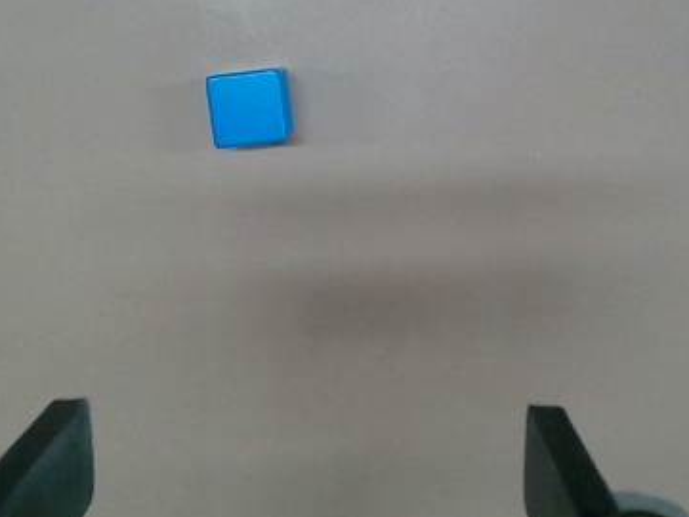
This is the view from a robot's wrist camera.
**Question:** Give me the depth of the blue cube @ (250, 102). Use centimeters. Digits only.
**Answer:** 50.3

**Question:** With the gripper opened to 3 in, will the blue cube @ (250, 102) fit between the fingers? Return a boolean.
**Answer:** True

